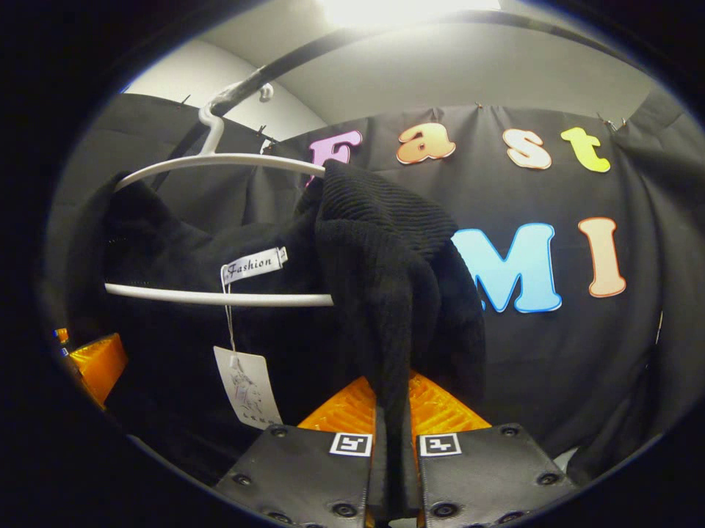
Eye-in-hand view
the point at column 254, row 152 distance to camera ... 1.151m
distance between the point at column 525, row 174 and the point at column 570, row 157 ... 0.247m
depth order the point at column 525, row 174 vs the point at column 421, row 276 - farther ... The point at column 525, row 174
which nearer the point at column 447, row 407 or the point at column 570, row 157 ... The point at column 447, row 407
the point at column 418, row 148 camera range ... 0.786m
